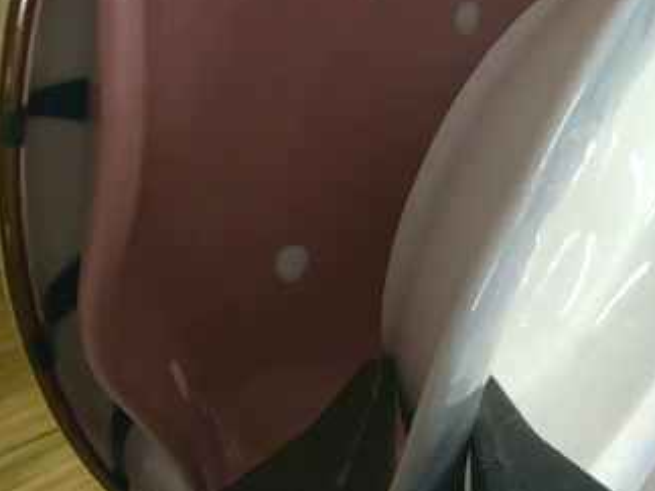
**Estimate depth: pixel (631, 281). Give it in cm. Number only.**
19.6

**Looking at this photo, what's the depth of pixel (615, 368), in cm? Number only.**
19.5

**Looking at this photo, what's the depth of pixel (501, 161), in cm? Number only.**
11.4

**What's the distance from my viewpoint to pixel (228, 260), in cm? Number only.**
13.1

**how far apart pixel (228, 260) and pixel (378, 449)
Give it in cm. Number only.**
4.2

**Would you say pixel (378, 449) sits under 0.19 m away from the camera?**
yes

